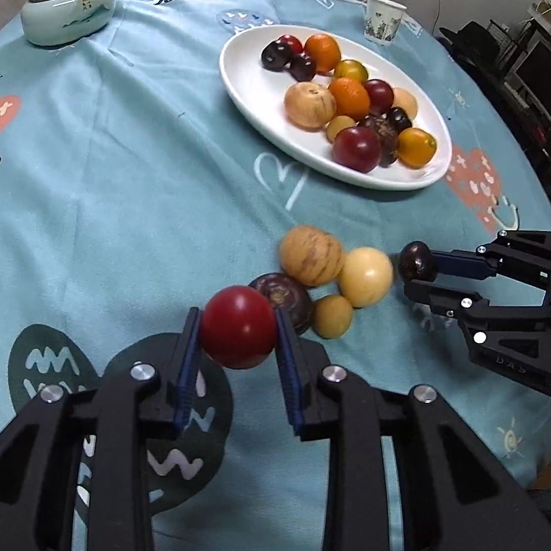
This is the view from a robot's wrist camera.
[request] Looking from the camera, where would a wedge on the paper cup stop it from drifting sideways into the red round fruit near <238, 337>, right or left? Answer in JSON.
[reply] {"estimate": "left"}
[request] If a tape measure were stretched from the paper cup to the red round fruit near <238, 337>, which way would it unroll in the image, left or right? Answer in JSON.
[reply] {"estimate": "left"}
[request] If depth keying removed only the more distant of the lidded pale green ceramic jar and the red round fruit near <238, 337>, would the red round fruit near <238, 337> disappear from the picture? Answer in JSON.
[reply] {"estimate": "no"}
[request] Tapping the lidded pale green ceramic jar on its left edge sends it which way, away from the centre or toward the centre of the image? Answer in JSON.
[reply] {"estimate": "toward the centre"}
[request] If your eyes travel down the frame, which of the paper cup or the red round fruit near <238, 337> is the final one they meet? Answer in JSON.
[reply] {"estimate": "the red round fruit"}
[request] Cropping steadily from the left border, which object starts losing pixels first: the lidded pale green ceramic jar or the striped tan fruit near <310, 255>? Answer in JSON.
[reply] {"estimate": "the lidded pale green ceramic jar"}
